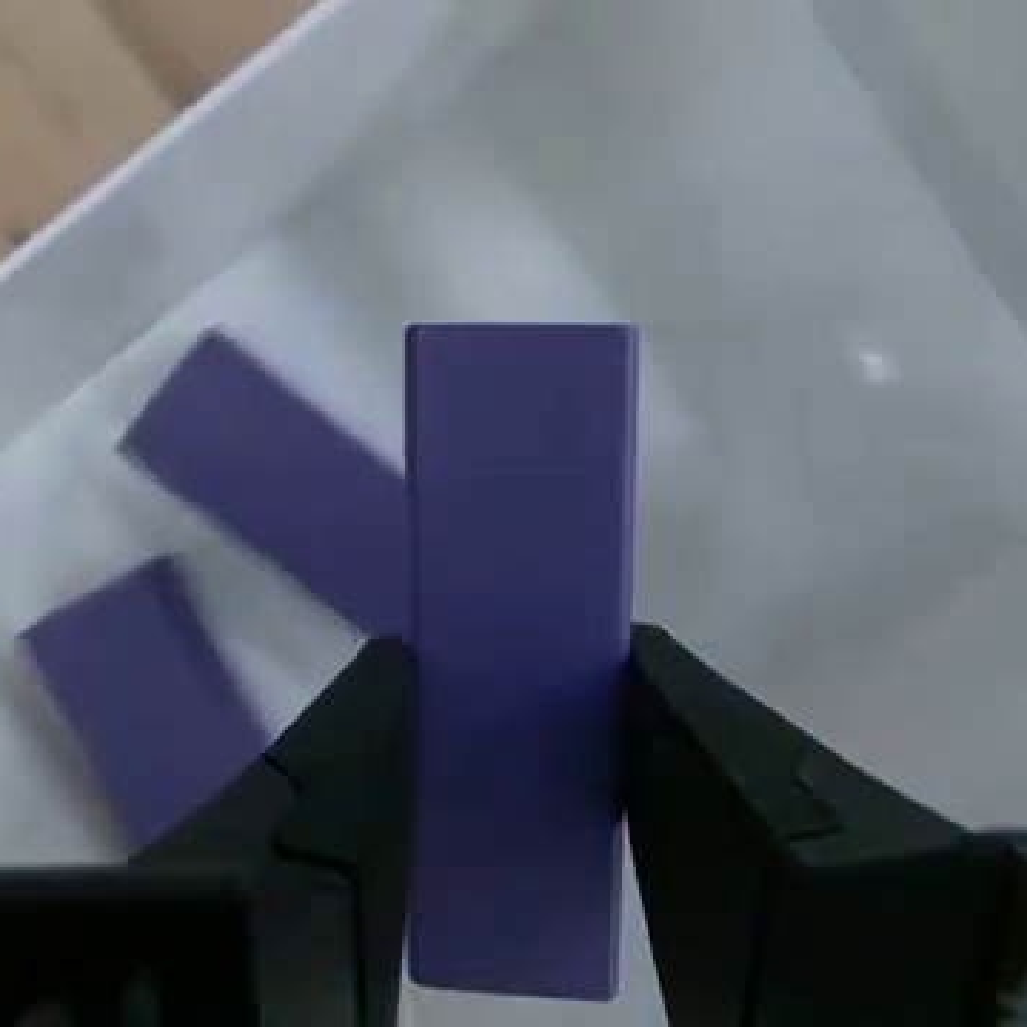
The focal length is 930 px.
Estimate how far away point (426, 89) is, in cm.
14.9
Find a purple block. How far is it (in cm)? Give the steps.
Position in the image: (520, 386)
Endpoints: (417, 663), (623, 663)
Span in the image = 623 - 417 = 206 px
True span ~ 2.0 cm
Distance from the camera = focal length * true span / span in the image = 930 * 2.0 / 206 = 9.0 cm
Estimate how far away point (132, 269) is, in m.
0.13
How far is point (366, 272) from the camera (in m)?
0.15
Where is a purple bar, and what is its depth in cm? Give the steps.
Position in the image: (121, 646)
Endpoints: (78, 740), (222, 664)
Span in the image = sqrt((222 - 78)**2 + (740 - 664)**2) = 163 px
True span ~ 2.6 cm
Distance from the camera = focal length * true span / span in the image = 930 * 2.6 / 163 = 14.8 cm
